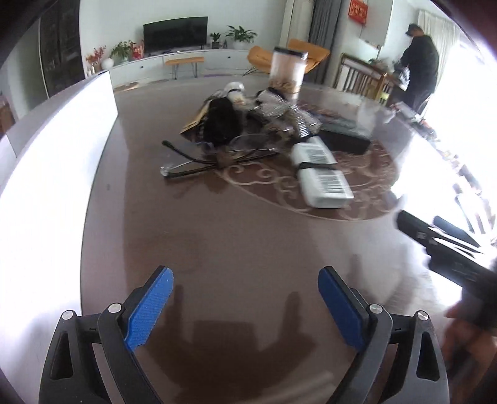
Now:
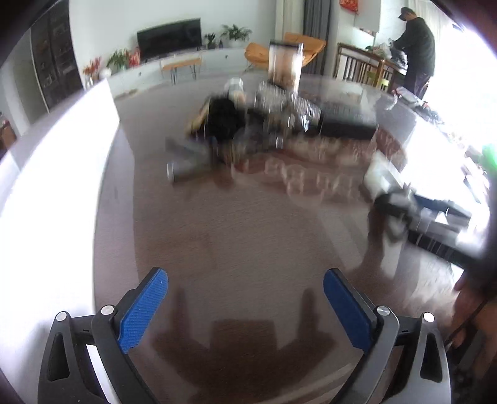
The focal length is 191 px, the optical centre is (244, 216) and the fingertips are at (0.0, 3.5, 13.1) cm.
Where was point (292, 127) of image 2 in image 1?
[290, 136]
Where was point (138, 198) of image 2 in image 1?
[129, 195]
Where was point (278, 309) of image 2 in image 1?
[262, 311]
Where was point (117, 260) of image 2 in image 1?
[106, 257]
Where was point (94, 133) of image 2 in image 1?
[90, 125]
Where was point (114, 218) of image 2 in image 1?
[105, 213]
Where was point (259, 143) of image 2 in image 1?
[255, 150]
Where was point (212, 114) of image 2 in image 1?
[210, 117]
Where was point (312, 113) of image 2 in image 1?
[310, 122]
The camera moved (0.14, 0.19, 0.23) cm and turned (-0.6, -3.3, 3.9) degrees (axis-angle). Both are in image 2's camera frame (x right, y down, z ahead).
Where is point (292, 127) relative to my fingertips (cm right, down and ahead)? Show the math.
Match in image 1: (290, 136)
Lens distortion: too large to triangulate
Depth by eye ≈ 21.4 cm
Right of the camera ≈ 6.1 cm
Down from the camera ≈ -11.1 cm
Offset = (right, down, depth) - fingertips = (6.1, -11.1, 21.4) - (0.0, 3.5, 13.1) = (6.1, -14.6, 8.3) cm
Between the fingers? no
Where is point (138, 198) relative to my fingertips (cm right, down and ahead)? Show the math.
Match in image 1: (129, 195)
Lens distortion: too large to triangulate
Depth by eye ≈ 17.7 cm
Right of the camera ≈ -11.0 cm
Down from the camera ≈ -1.9 cm
Offset = (right, down, depth) - fingertips = (-11.0, -1.9, 17.7) - (0.0, 3.5, 13.1) = (-11.0, -5.4, 4.6) cm
Between the fingers? no
